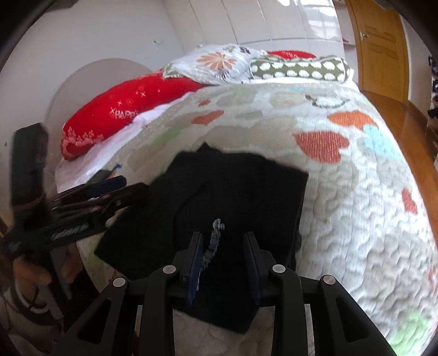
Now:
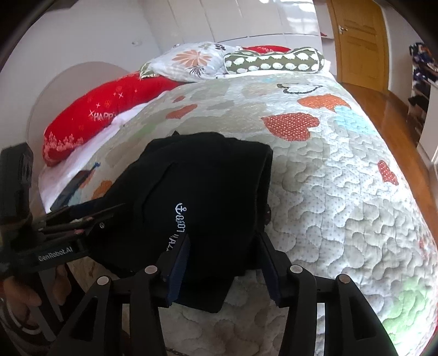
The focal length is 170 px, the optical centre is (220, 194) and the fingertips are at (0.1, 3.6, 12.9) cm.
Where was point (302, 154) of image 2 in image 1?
[333, 178]
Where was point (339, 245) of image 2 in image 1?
[359, 275]
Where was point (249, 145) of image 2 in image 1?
[287, 171]
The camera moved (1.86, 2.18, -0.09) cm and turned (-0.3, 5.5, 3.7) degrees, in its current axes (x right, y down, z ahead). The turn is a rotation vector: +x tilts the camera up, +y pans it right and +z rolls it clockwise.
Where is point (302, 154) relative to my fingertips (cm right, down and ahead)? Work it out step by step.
Same point in image 1: (333, 178)
Lens distortion: too large to triangulate
Estimated depth ≈ 18.9 cm
Right of the camera ≈ 10.3 cm
Down from the camera ≈ -5.0 cm
Offset = (right, down, depth) − fingertips = (10.3, -5.0, 18.9) − (0.1, 3.6, 12.9) = (10.2, -8.6, 6.0) cm
Would closing now pinch that exact spot? no
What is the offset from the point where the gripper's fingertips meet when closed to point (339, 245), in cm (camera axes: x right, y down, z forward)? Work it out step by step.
Same point in image 1: (359, 275)
Lens distortion: too large to triangulate
Estimated depth ≈ 11.2 cm
Right of the camera ≈ 10.0 cm
Down from the camera ≈ 4.3 cm
Offset = (right, down, depth) − fingertips = (10.0, 4.3, 11.2) − (0.1, 3.6, 12.9) = (9.9, 0.7, -1.7) cm
Would closing now pinch that exact spot? no
